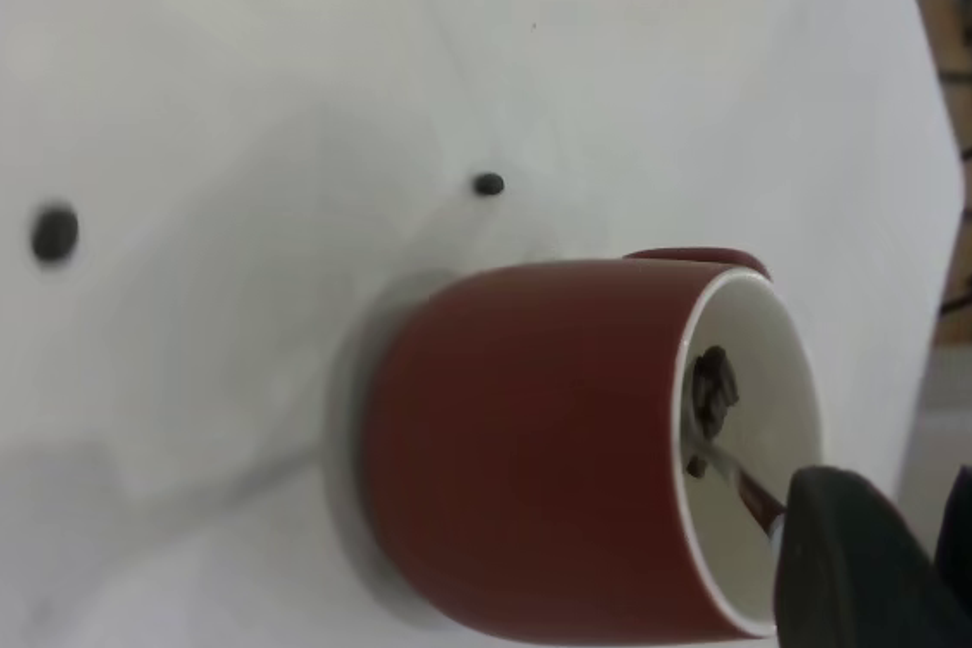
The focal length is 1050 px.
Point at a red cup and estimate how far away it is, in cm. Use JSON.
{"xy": [536, 505], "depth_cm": 21.4}
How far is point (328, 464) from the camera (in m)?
0.247
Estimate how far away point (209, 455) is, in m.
0.222
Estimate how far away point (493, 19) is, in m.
0.311
